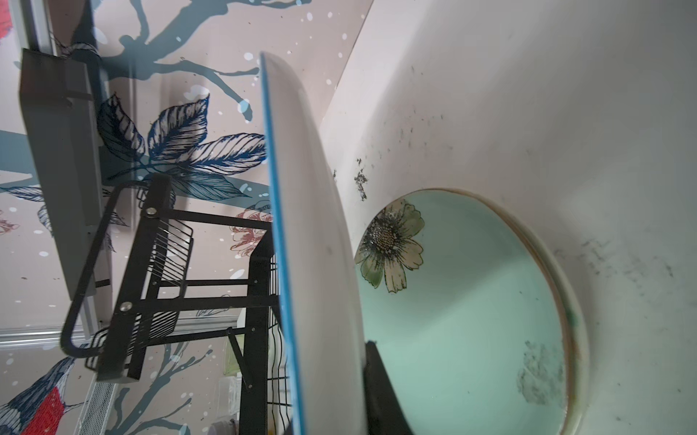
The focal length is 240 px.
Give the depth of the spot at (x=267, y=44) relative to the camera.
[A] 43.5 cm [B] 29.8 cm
A
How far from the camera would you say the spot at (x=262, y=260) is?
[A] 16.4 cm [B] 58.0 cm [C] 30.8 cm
B
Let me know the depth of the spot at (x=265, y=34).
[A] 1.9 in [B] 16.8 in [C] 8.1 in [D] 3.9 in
B
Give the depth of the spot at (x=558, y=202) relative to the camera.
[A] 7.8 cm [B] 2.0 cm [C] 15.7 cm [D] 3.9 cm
C
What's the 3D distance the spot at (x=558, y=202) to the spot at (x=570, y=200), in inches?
0.2 in
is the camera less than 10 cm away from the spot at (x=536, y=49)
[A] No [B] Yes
A
